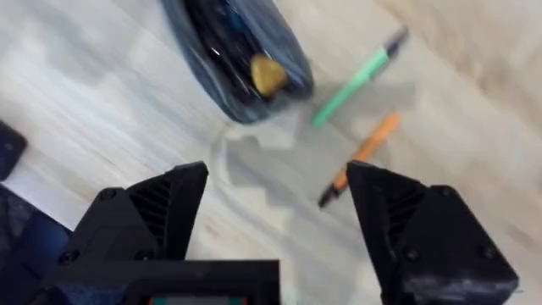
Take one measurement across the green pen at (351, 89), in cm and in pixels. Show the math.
Physical size: about 14.6 cm
Edge pixels: (314, 127), (407, 33)
Apparent size = sqrt((407 - 314)^2 + (127 - 33)^2) = 132 px
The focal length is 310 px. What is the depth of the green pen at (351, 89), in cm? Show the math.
Depth = focal length * physical size / apparent size = 310 * 14.6 / 132 = 34.3 cm
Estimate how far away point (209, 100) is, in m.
0.36
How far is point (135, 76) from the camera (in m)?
0.36
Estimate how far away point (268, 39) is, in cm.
26.7
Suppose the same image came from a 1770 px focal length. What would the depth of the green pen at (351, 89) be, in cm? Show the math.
Depth = focal length * physical size / apparent size = 1770 * 14.6 / 132 = 195.8 cm
